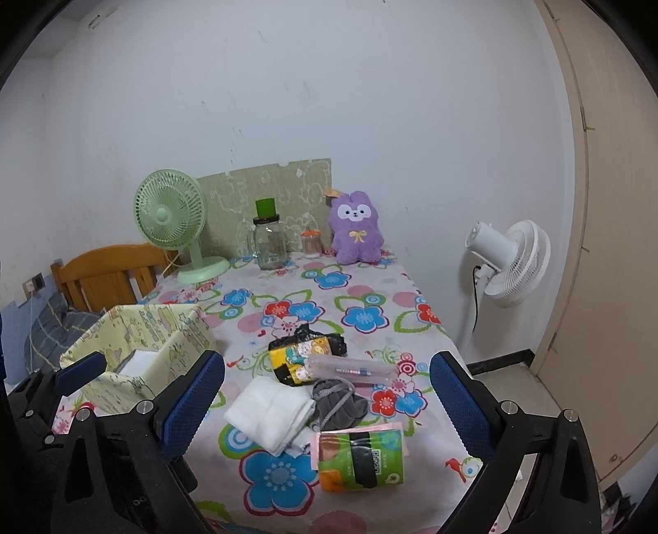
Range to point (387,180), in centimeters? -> Roughly 70.4 centimeters from the viewpoint.
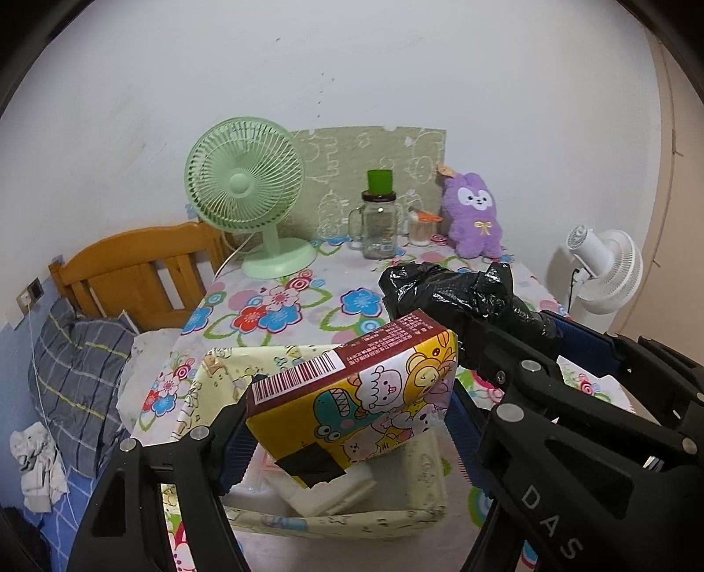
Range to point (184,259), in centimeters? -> Roughly 64.6 centimeters from the viewpoint.
